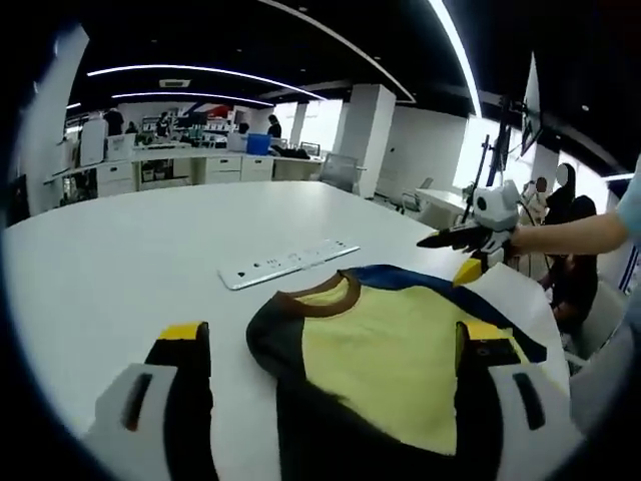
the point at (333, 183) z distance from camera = 2.8 m
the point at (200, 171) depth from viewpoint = 1.9 m
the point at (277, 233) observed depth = 0.4 m
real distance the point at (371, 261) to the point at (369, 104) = 4.5 m
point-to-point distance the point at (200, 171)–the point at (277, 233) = 2.0 m
